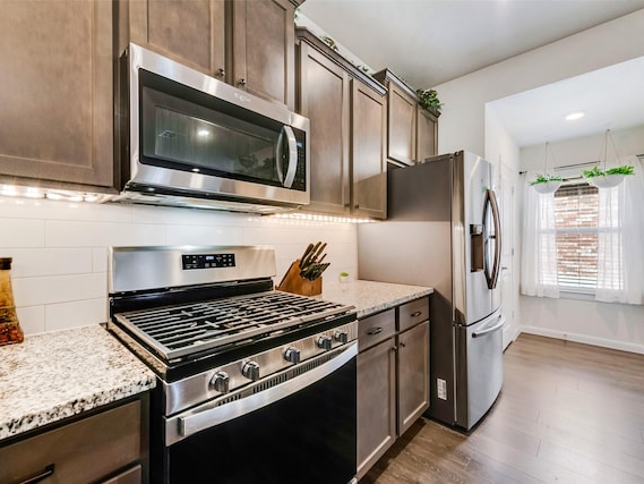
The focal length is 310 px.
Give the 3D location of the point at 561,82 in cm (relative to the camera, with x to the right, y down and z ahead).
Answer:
(200, -133, 260)

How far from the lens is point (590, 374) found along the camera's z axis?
117 inches

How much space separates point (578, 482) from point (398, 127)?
2.49m

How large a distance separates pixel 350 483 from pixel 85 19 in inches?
78.8

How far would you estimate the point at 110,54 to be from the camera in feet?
3.29

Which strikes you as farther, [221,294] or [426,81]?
[426,81]

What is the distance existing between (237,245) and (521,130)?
12.4 ft

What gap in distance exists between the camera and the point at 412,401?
6.29 ft

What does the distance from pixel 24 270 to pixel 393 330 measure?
1.65 meters

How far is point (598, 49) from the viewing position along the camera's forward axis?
242 centimetres

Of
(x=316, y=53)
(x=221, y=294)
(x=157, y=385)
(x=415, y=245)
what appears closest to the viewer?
(x=157, y=385)

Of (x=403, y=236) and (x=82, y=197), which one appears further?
(x=403, y=236)

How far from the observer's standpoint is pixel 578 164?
13.0ft

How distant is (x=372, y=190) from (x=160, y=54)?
59.3 inches

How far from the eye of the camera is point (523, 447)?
1902 mm

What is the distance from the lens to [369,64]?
2.88 meters

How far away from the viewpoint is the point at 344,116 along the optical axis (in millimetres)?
1990

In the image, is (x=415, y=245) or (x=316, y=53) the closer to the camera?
(x=316, y=53)

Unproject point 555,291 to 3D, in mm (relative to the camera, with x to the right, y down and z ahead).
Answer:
(3067, 655, 4098)

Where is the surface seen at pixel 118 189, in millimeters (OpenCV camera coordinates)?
(-706, -180, 1045)

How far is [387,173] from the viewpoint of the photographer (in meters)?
2.41

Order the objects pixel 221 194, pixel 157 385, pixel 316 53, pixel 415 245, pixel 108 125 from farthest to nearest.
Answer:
1. pixel 415 245
2. pixel 316 53
3. pixel 221 194
4. pixel 108 125
5. pixel 157 385

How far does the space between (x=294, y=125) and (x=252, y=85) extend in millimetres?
252
